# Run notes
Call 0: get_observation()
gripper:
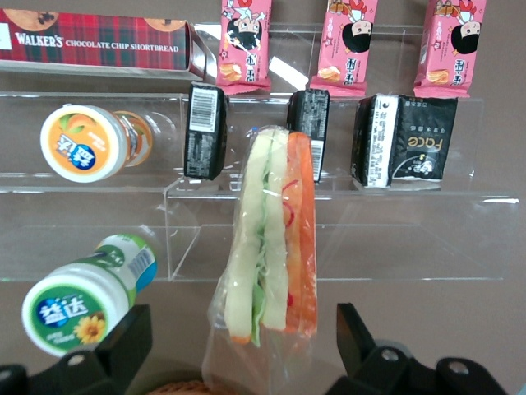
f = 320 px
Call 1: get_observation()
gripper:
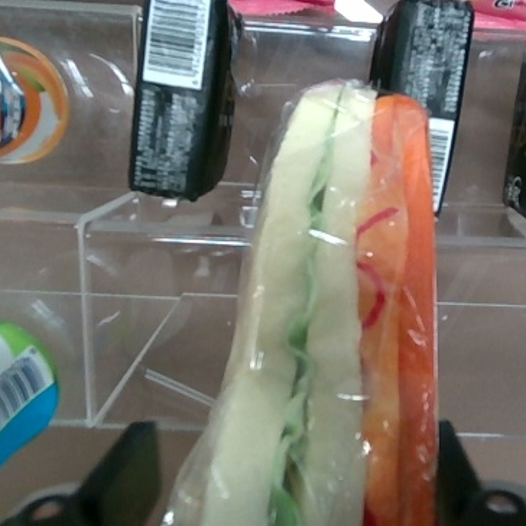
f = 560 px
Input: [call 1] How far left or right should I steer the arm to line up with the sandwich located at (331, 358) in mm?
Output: Right by 10 mm
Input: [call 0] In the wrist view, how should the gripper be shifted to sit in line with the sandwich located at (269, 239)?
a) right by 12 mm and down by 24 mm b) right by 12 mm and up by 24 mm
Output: b)
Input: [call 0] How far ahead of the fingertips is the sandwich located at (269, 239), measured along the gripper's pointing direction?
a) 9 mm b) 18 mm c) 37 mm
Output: c)
